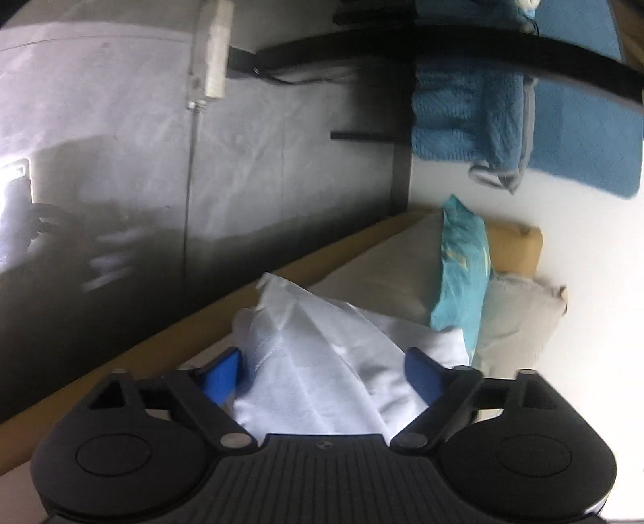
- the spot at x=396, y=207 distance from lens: 1.062 m
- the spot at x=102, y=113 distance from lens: 0.253 m
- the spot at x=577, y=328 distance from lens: 0.824 m
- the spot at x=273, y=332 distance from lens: 0.154 m
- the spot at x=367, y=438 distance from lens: 0.062 m
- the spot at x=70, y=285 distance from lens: 0.283 m
